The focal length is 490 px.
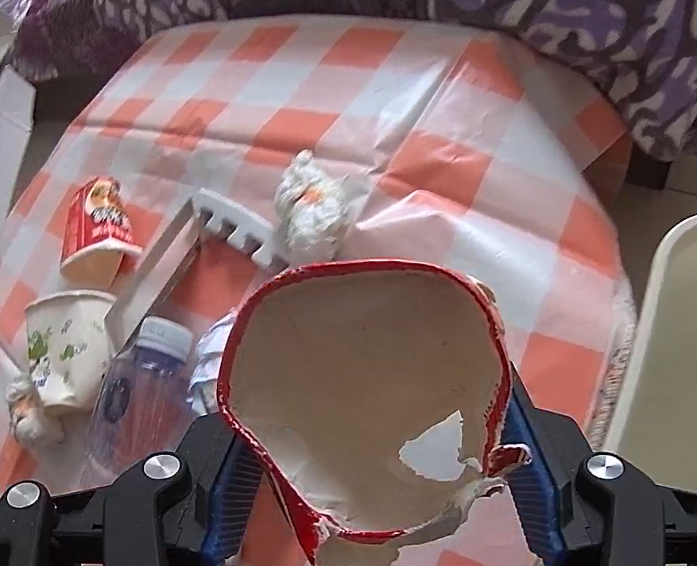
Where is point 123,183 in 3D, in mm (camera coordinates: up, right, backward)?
(86, -203, -401)

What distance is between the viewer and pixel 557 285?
23.6 centimetres

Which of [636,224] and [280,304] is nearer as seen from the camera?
[280,304]

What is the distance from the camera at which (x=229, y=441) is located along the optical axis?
90 mm

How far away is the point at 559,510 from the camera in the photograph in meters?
0.069

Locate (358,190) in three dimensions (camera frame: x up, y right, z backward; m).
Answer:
(0.055, 0.006, -0.289)

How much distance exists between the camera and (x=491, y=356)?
9.3 cm

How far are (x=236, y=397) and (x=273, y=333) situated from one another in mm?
15

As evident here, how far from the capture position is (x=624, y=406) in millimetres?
192

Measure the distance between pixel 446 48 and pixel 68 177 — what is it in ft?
1.292

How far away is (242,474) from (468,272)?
0.189 m

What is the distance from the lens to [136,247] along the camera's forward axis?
13.44 inches

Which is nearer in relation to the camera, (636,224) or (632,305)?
(632,305)

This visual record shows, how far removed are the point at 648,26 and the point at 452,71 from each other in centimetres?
15.6

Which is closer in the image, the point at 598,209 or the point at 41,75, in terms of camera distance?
the point at 598,209

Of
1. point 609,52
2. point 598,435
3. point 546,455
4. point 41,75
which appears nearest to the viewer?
point 546,455

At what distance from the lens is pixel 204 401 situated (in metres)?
0.217

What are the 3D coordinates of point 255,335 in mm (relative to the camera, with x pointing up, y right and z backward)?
(-11, -19, -97)

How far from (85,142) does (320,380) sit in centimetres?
48.9

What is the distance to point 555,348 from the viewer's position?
8.63 inches

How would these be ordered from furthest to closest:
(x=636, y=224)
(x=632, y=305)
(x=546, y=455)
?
(x=636, y=224)
(x=632, y=305)
(x=546, y=455)

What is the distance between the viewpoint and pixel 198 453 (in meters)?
0.087

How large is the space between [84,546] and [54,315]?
0.942ft
